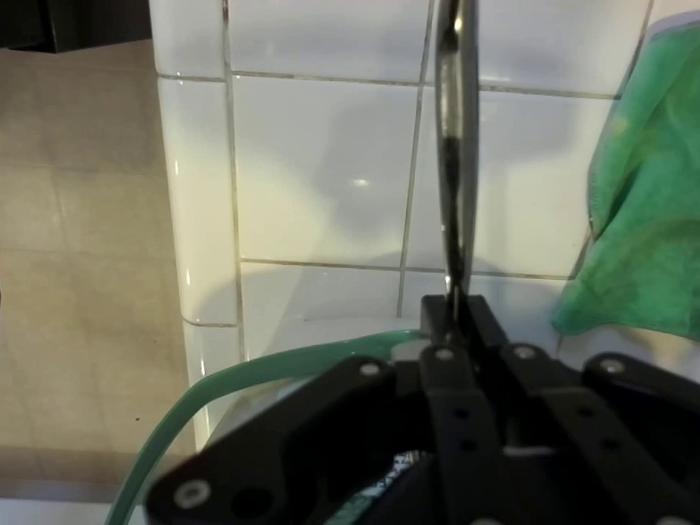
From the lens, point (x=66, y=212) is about 135.8 cm away.
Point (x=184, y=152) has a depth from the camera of 30.9 cm.
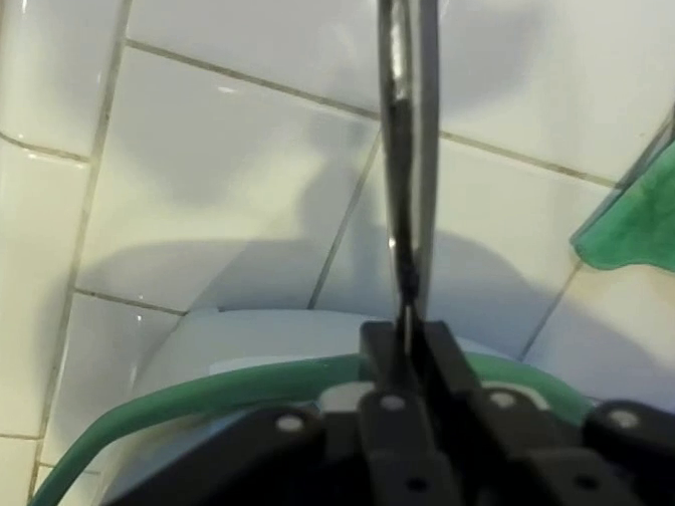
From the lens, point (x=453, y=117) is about 29.6 cm away.
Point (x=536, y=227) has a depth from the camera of 33.0 cm.
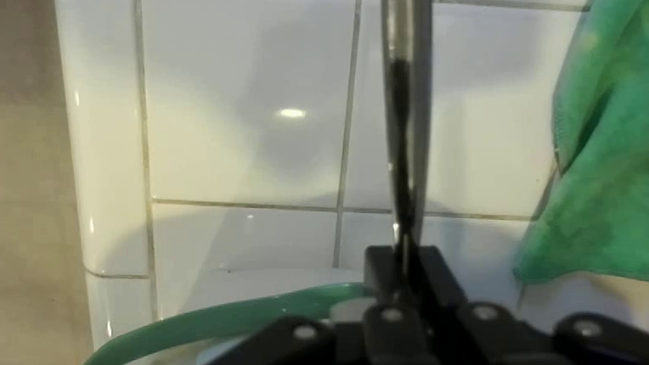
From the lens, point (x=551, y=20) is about 30.7 cm away.
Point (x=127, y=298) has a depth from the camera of 35.8 cm.
